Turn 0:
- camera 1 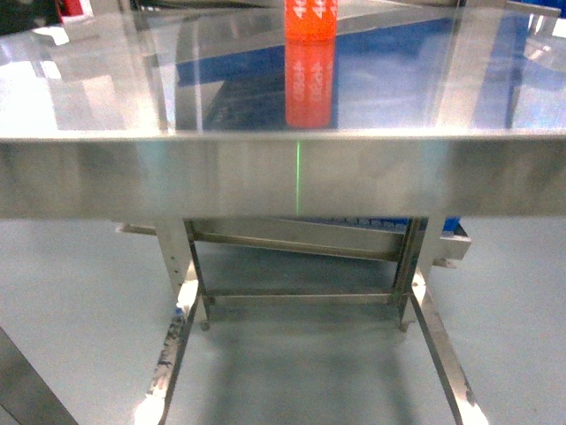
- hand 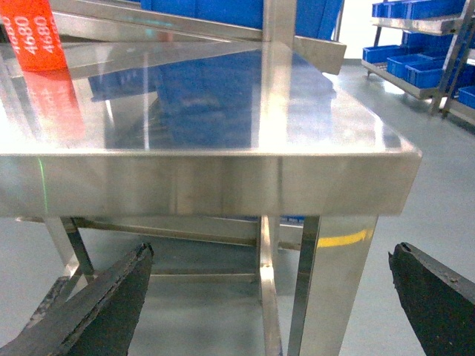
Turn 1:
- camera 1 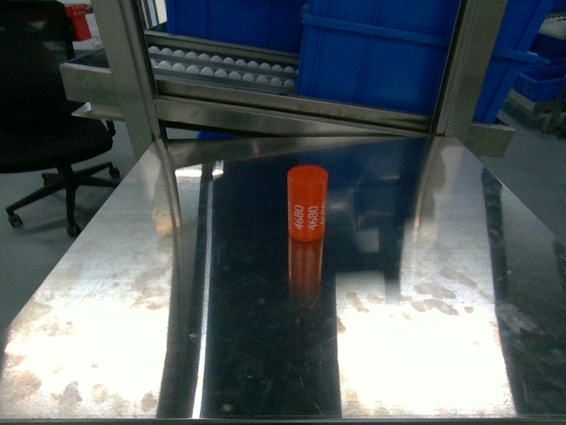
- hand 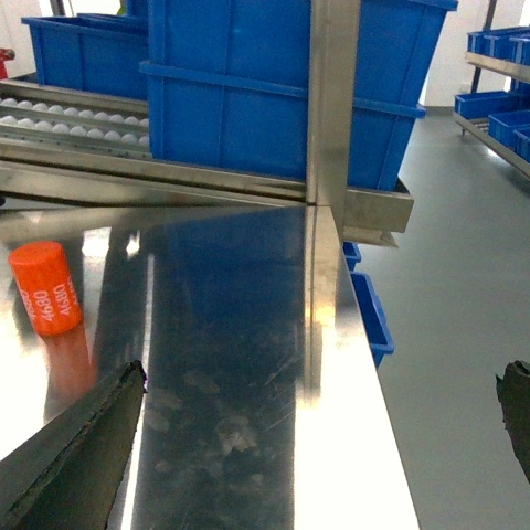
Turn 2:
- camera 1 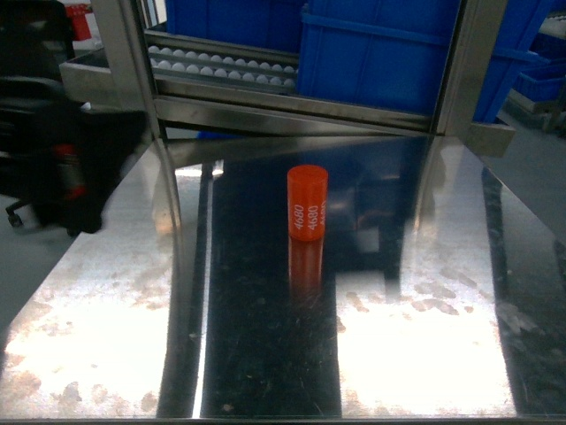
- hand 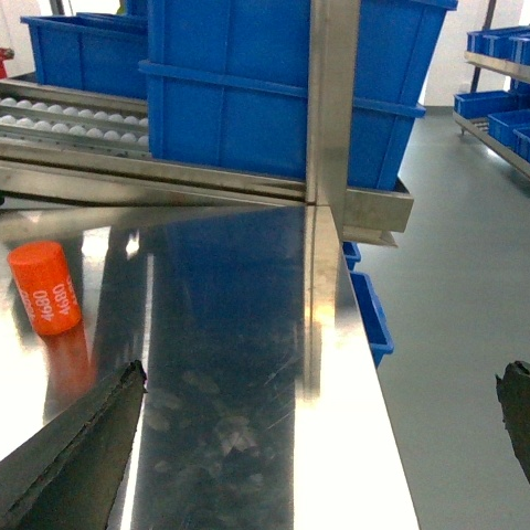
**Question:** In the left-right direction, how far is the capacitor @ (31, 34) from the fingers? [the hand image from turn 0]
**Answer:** Compared with the fingertips, the capacitor @ (31, 34) sits off to the side by 24.8 cm left.

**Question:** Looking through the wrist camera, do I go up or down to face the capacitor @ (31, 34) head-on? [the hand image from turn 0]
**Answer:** In image space, the end effector points at the capacitor @ (31, 34) after moving up.

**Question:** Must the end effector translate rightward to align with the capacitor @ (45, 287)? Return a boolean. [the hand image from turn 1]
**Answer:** False

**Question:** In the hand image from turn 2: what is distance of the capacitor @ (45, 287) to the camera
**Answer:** The distance from the camera to the capacitor @ (45, 287) is 41.1 cm.

